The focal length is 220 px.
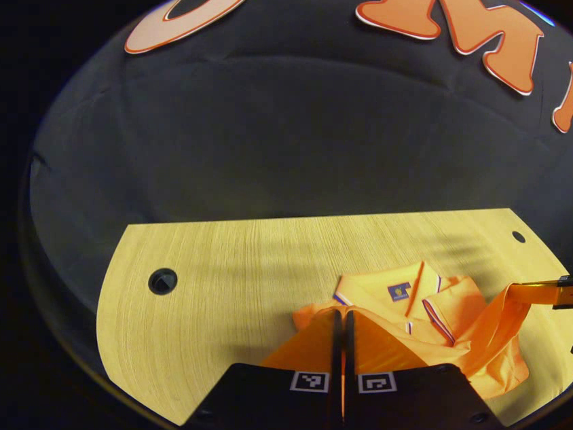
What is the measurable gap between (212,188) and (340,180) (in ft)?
0.76

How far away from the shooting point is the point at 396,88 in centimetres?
23.5

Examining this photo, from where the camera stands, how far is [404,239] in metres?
0.38

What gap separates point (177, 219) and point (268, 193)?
0.716 ft

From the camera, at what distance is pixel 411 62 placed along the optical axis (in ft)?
0.64

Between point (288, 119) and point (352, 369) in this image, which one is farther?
point (288, 119)

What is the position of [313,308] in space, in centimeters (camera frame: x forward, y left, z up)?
(26.9, -3.0, -14.4)

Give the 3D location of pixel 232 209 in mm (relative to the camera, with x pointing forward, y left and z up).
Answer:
(420, 107, 12)

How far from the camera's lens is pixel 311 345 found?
9.0 cm

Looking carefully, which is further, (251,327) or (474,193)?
(474,193)

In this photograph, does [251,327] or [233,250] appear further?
[233,250]

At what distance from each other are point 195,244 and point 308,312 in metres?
0.25

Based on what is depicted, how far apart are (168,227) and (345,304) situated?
38.4 centimetres

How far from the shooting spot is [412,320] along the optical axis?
0.23m

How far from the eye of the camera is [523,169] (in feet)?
0.99

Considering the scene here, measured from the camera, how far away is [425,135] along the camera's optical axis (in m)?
0.29

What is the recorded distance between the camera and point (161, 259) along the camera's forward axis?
34.8 cm
